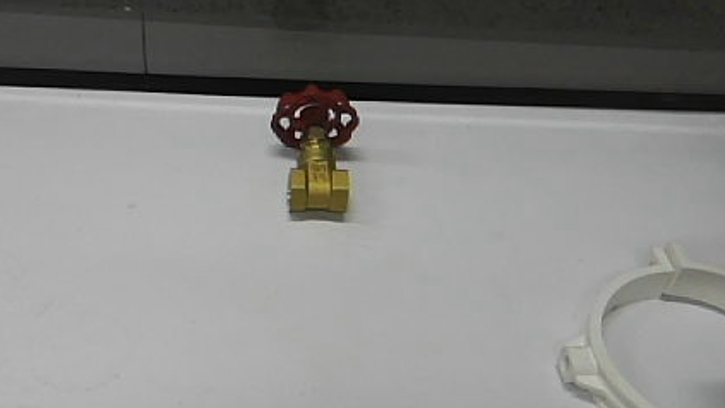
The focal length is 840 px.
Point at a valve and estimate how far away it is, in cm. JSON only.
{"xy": [314, 120], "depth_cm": 50.4}
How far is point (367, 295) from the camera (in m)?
0.447
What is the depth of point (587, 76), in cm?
57.4
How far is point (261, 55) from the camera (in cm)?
55.8
